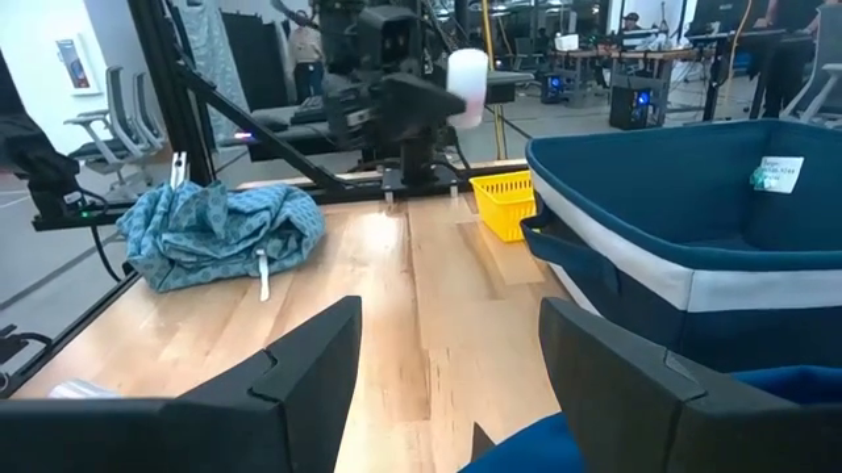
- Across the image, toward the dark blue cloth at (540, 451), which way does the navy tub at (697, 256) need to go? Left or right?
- Left.
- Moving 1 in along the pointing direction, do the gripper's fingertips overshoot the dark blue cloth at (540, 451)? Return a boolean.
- True
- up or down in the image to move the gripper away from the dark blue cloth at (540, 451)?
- Up.
